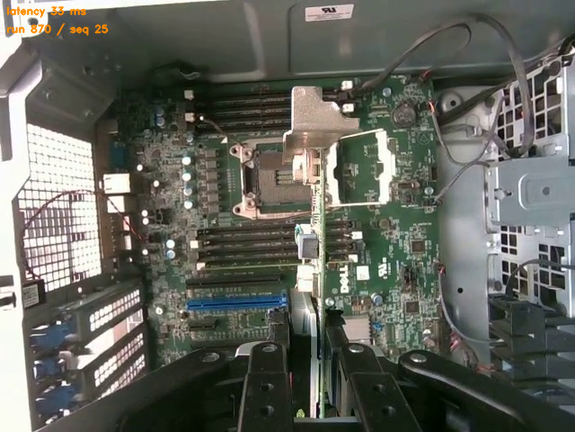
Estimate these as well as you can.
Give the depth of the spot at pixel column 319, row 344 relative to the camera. 13.5 centimeters
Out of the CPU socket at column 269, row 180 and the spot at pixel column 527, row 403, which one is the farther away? the CPU socket at column 269, row 180
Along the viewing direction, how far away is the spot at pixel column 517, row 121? 31.1 centimeters
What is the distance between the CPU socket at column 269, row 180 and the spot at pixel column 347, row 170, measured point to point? 7.3 centimeters
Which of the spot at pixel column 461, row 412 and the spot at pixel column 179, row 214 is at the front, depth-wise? the spot at pixel column 461, row 412
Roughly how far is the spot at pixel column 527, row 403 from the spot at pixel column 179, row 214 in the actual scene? 30.5 centimeters
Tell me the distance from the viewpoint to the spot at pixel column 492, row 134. 31.4 centimeters
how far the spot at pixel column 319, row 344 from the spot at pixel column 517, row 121 29.5 centimeters
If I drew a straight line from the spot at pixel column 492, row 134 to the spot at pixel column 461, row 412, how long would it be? 29.4 centimeters
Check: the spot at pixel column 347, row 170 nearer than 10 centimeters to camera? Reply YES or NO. NO
